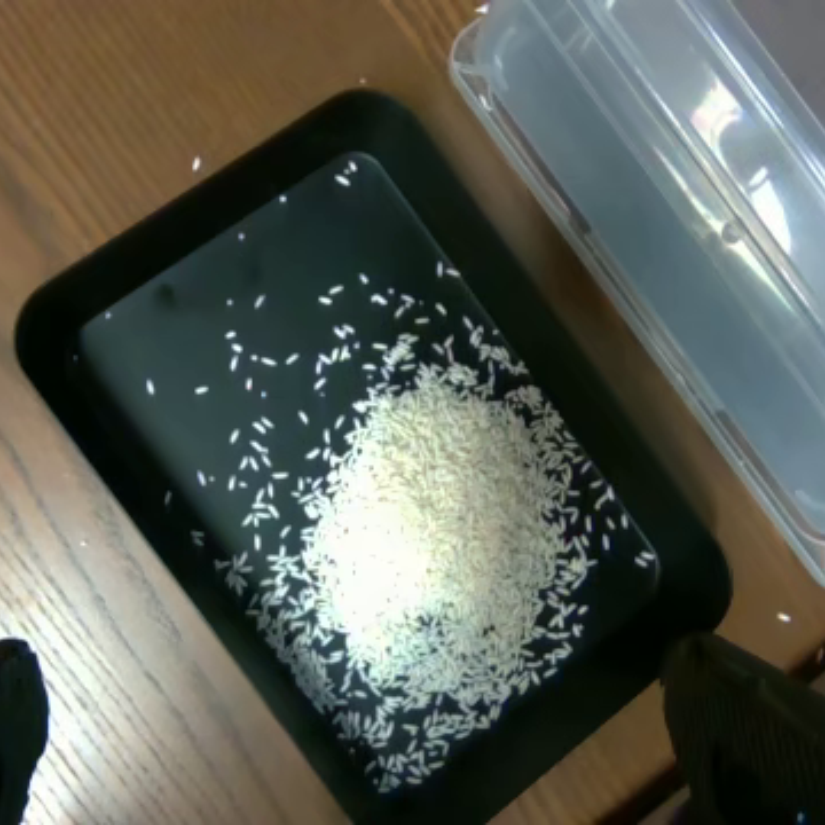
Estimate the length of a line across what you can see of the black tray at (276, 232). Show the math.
Physical size ≈ 28.8 cm
Edges: (185, 195), (574, 745)
Apparent size = sqrt((574 - 185)^2 + (745 - 195)^2) = 674 px
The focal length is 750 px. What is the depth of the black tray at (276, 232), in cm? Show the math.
Distance from the camera = focal length * physical size / apparent size = 750 * 28.8 / 674 = 32.0 cm
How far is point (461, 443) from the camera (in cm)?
33.6
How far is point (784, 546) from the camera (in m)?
0.35
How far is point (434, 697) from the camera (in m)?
0.33
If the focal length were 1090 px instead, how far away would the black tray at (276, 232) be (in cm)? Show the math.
Distance from the camera = focal length * physical size / apparent size = 1090 * 28.8 / 674 = 46.6 cm
